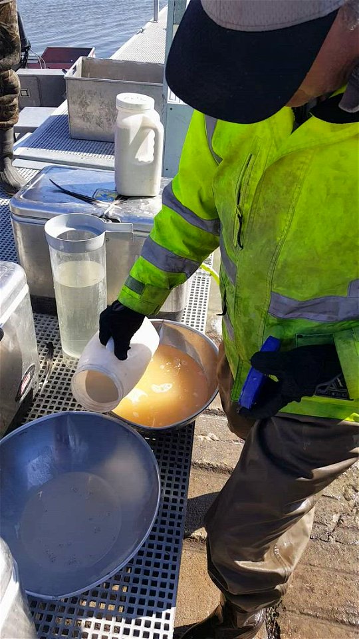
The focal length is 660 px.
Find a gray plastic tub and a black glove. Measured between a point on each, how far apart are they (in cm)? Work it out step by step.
Gray plastic tub: pixel (104, 92), depth ≈ 236.7 cm
Black glove: pixel (291, 376), depth ≈ 108.5 cm
Difference in the image plane ≈ 101.7 cm
Depth difference = 236.7 - 108.5 = 128.2 cm
Total distance = sqrt(difference in the image plane^2 + depth difference^2) = sqrt(101.7^2 + 128.2^2) = 163.6 cm
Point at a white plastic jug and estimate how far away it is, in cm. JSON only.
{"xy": [137, 145], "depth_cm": 158.8}
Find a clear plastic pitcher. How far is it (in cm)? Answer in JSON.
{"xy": [78, 277], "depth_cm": 149.5}
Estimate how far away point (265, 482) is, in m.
1.188
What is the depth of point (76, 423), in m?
1.328
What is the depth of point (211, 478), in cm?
172.0
